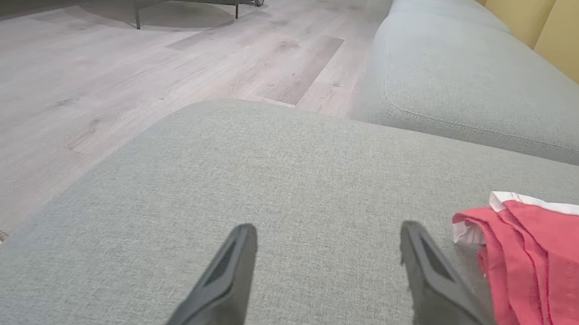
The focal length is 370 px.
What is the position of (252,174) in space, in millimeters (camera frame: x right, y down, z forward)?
(-34, 11, 337)

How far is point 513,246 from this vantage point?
20.8cm

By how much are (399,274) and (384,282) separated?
0.046ft

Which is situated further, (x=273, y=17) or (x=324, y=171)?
(x=273, y=17)

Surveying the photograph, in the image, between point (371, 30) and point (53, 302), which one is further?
point (371, 30)

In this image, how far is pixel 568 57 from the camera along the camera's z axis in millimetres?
1059

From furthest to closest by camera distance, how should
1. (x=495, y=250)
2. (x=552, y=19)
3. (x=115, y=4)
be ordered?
1. (x=115, y=4)
2. (x=552, y=19)
3. (x=495, y=250)

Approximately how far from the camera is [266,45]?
1915 mm

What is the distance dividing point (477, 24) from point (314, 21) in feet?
4.59

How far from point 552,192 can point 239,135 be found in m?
0.34

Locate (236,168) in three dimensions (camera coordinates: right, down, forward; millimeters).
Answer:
(-49, 6, 345)

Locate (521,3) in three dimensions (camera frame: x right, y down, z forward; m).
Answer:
(1.067, -0.740, 1.594)

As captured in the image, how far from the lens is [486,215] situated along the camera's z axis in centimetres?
23.7

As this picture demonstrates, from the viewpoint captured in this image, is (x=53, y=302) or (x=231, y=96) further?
(x=231, y=96)

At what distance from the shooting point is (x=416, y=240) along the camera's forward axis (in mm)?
89

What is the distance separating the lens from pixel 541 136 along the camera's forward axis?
0.59m

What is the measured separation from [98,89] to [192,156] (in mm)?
1120

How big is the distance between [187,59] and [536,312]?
5.367 feet

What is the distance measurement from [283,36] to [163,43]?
2.259 ft

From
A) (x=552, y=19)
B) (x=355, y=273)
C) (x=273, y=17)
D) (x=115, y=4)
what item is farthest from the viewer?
(x=273, y=17)

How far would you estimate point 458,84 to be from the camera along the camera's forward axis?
26.69 inches

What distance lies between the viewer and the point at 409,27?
43.56 inches

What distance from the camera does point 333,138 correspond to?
41.5 cm
